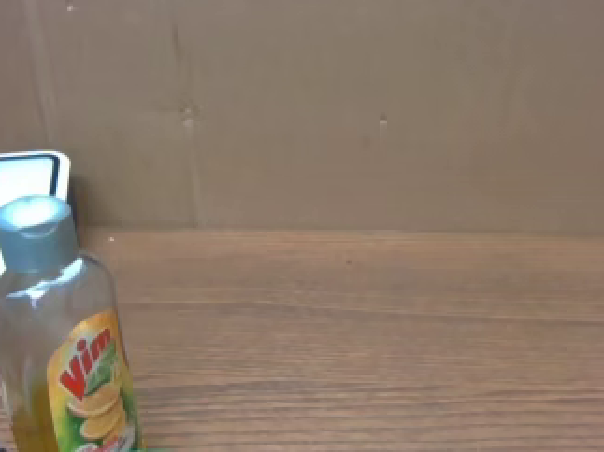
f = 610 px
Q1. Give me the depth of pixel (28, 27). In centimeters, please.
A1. 58.9 centimeters

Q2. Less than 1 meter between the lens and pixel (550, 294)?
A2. yes

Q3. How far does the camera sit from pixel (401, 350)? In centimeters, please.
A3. 43.5 centimeters

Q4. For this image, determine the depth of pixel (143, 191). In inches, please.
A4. 25.5 inches

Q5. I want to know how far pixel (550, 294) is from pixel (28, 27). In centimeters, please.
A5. 53.7 centimeters

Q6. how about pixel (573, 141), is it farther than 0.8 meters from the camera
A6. no

